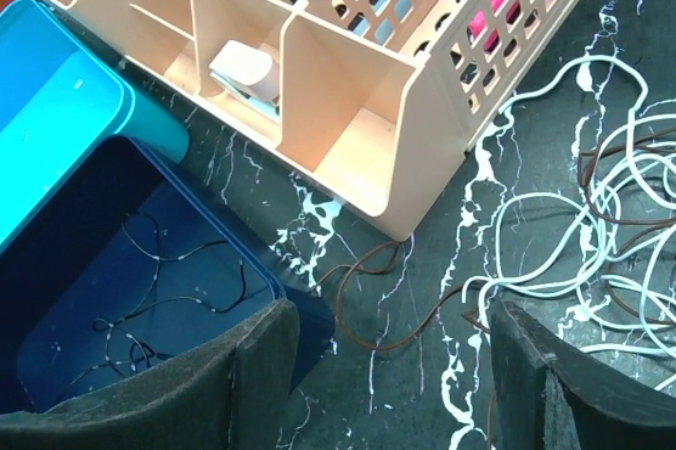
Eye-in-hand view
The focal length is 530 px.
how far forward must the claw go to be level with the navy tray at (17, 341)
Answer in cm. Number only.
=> 10.5
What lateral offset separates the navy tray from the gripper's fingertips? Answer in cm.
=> left 26.8
